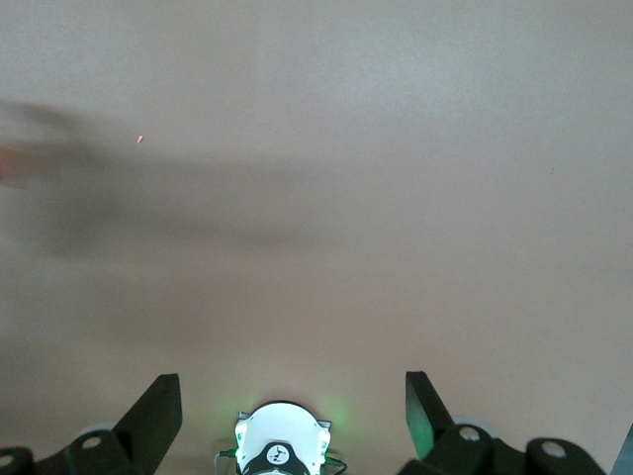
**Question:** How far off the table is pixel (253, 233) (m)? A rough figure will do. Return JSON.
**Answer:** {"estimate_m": 0.00}

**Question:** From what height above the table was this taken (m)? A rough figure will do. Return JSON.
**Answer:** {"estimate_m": 0.61}

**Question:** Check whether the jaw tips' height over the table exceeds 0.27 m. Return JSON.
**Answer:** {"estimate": true}

